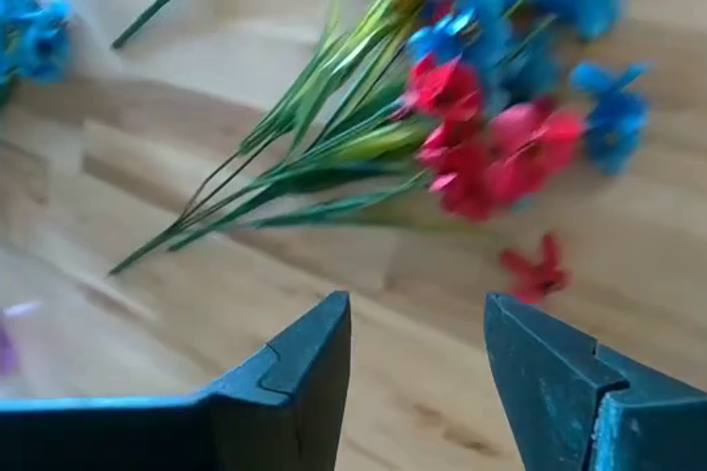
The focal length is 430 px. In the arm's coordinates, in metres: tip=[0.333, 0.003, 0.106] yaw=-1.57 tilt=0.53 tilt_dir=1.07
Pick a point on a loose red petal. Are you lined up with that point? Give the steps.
Loose red petal: at (529, 270)
Going straight down, the gripper lands at: (513, 251)
Offset right in the image ≈ 0.008 m
Offset up in the image ≈ -0.008 m
Image right, in the arm's axes = (cos(yaw), sin(yaw)) = (cos(-1.57), sin(-1.57)) = (0.001, -1.000)
Image up, in the arm's axes = (-sin(yaw), cos(yaw)) = (1.000, 0.001)
Move = offset right · image right + offset up · image up = 0.008 · (0.001, -1.000) + (-0.008) · (1.000, 0.001) = (-0.008, -0.008) m
New position = tip + move = (0.333, 0.003) + (-0.008, -0.008) = (0.325, -0.005) m
Length of the move = √((-0.008)² + (-0.008)²) = 0.011 m
Lined up (within 0.02 m)? 0.011 < 0.02, so yes
